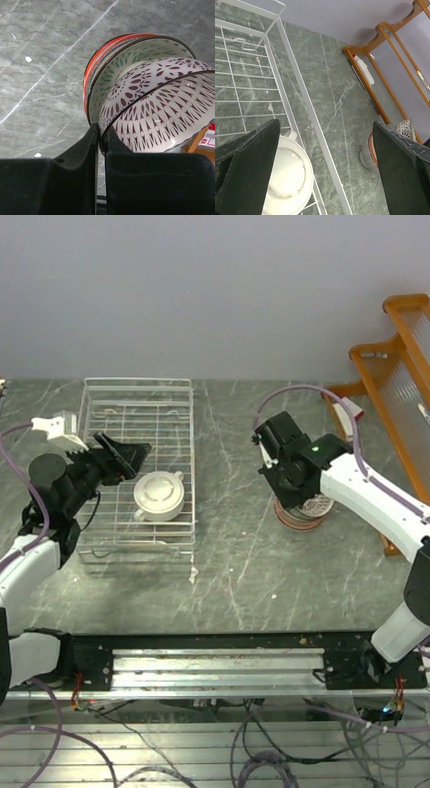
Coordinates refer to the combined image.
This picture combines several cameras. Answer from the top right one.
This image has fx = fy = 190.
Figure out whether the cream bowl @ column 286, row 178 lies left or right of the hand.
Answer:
Left
